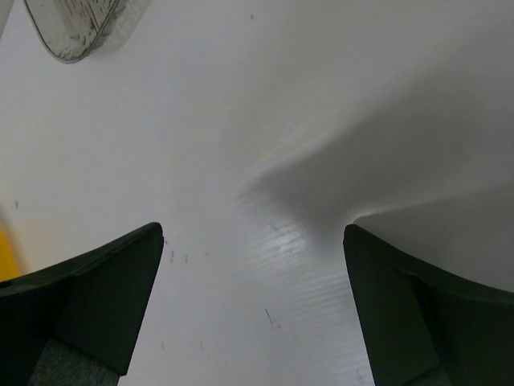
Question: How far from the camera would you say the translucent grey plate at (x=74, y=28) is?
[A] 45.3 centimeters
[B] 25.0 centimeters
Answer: [B] 25.0 centimeters

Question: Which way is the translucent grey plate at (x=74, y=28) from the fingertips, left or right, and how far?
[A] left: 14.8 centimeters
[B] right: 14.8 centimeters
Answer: [A] left: 14.8 centimeters

